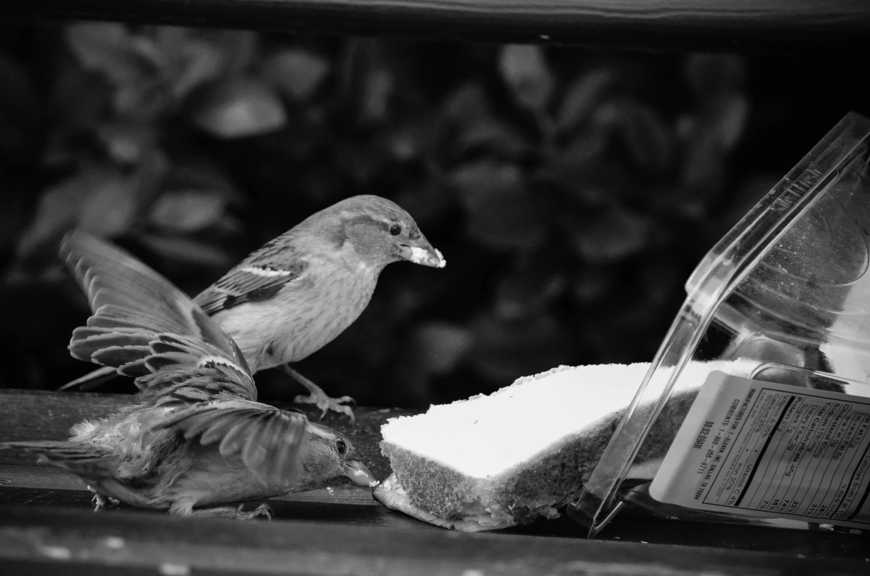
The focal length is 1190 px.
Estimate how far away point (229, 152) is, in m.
0.457
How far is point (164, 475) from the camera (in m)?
0.350
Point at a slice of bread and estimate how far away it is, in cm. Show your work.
Location: (523, 444)
Opposite edges: (374, 494), (755, 364)
Apparent span = √((755 − 374)² + (494 − 364)²) = 403 px
Physical span ≈ 13.0 cm
Depth = focal length × physical span ÷ apparent span = 1190 × 13.0 ÷ 403 = 38.4 cm
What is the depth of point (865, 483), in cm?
36.2
